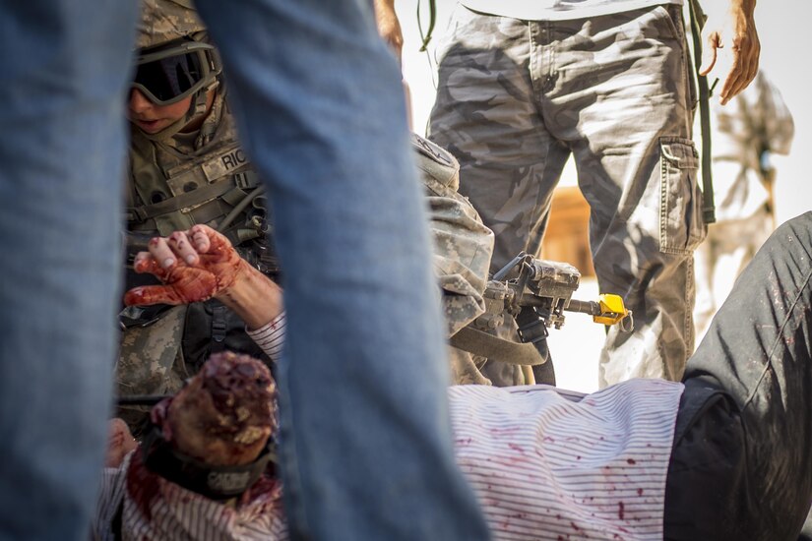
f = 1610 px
Prompt: Is the surface at <295, 15> in front of the body armor vest, as seen from the camera?
Response: yes

Prompt: does the camera sit more than 5.7m from the rifle
Response: no

Prompt: Which of the two, the cargo pocket or the surface at <278, 69>, is further from the camera?
Response: cargo pocket

Prompt: What's the camera's distance to the surface at <28, 187>? Measure in metres. Leave out the unit.
Response: 1.80

Prompt: Guess how far the surface at <575, 102> is from the lens. Measure in metres. Leave out the unit.
Response: 3.48

Prompt: How far does the rifle at <532, 311> sit from the body armor vest at <173, 209>? Measure in metres. Leave out the unit.
Response: 0.76

Prompt: Straight-line distance, the cargo pocket at <679, 197> to the surface at <278, 69>? Measure in metres. Leave out the unit.
Response: 1.73

